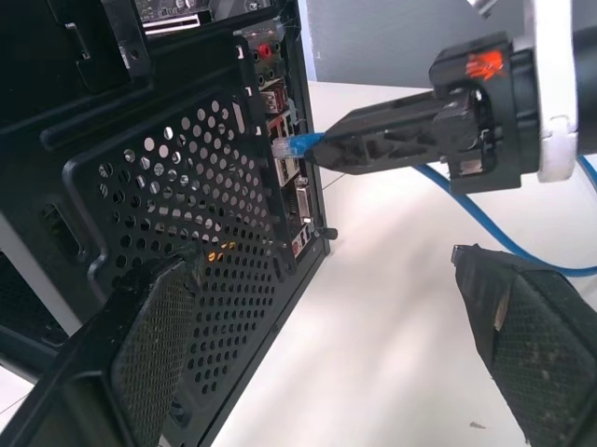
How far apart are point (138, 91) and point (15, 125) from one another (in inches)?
1.66

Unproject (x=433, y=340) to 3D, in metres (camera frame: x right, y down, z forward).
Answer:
(0.083, 0.071, 0.225)

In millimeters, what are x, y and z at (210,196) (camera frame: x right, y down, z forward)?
(-41, -13, 169)

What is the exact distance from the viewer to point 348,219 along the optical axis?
0.34m

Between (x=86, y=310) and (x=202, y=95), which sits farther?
(x=202, y=95)

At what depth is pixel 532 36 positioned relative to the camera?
0.12 m

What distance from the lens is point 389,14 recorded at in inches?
25.19

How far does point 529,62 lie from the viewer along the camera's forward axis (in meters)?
0.12

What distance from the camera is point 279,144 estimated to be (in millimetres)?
207

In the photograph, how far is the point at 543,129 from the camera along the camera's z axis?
123 mm

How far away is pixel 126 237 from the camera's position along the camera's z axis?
131mm

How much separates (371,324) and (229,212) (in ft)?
0.41

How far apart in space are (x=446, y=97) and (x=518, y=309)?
0.10 metres

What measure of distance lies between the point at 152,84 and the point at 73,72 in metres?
0.03

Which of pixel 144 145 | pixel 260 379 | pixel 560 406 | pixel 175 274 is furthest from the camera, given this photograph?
pixel 260 379

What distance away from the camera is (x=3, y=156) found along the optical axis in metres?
0.09

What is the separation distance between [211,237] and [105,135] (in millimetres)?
69

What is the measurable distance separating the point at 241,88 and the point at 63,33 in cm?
8.5

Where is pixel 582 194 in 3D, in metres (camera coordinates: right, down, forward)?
(0.241, -0.026, 0.308)

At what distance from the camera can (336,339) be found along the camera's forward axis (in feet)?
0.79

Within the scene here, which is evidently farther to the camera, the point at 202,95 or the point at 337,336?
the point at 337,336

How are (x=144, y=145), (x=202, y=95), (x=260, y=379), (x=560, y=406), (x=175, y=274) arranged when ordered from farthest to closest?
(x=260, y=379)
(x=202, y=95)
(x=144, y=145)
(x=175, y=274)
(x=560, y=406)

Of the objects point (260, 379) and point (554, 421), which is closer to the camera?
point (554, 421)
